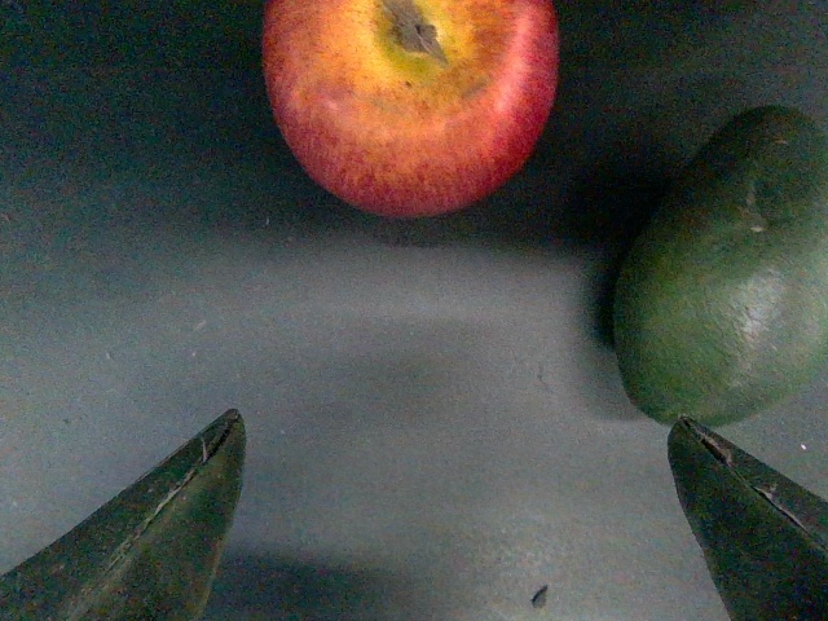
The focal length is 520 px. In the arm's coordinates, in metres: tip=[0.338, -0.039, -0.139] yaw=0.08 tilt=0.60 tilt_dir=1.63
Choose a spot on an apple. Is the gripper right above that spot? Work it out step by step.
Apple: at (409, 104)
Spot straight below the gripper: (431, 396)
Gap right in the image ≈ -0.010 m
Gap up in the image ≈ 0.070 m
Image right, in the arm's axes = (cos(yaw), sin(yaw)) = (cos(0.08), sin(0.08)) = (0.997, 0.080)
Image up, in the arm's axes = (-sin(yaw), cos(yaw)) = (-0.080, 0.997)
Move = gap right × image right + gap up × image up = -0.010 × (0.997, 0.080) + 0.070 × (-0.080, 0.997) = (-0.016, 0.069) m
Target = tip + move = (0.338, -0.039) + (-0.016, 0.069) = (0.322, 0.030) m
Length of the move = √((-0.016)² + 0.069²) = 0.071 m
Lined up (within 0.02 m)? 0.071 ≥ 0.02, so no
